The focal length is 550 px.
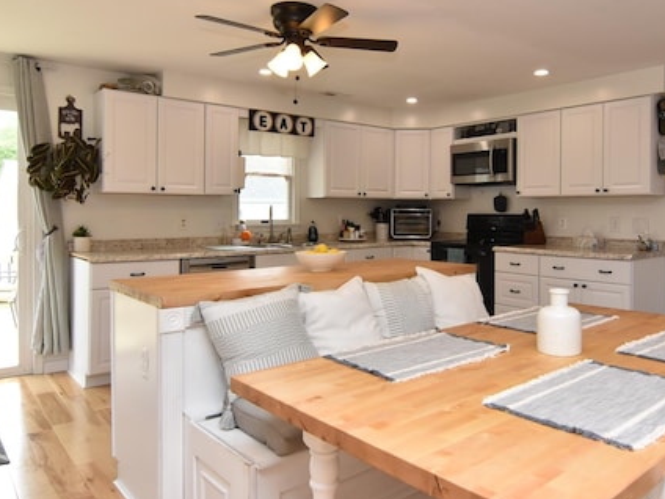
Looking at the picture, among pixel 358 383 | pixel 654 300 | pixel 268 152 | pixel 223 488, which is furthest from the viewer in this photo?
pixel 268 152

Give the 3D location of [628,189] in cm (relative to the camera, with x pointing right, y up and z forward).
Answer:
(232, 47, 415)

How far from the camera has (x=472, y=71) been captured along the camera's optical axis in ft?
13.7

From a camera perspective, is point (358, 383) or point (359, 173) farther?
point (359, 173)

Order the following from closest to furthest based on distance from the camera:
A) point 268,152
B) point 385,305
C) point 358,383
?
1. point 358,383
2. point 385,305
3. point 268,152

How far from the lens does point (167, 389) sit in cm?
217

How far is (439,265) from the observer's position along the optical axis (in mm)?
3108

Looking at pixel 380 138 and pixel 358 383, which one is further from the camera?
pixel 380 138

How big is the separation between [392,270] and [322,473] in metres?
1.50

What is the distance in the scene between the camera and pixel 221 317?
81.6 inches

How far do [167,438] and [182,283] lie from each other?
0.62 meters

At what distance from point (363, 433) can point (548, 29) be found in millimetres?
2832

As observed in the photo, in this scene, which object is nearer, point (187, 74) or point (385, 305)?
point (385, 305)

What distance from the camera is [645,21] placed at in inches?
116

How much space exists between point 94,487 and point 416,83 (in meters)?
3.64

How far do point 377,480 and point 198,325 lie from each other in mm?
894

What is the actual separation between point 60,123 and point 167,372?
9.69 ft

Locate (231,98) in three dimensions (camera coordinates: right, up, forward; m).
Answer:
(-0.86, 1.30, 4.76)

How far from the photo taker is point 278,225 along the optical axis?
5.47 metres

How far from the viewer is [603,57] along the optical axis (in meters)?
3.67

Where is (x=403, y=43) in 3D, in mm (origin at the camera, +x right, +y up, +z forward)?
(466, 1344, 3507)

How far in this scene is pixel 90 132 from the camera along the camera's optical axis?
4.46 metres

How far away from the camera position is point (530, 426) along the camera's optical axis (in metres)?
1.21
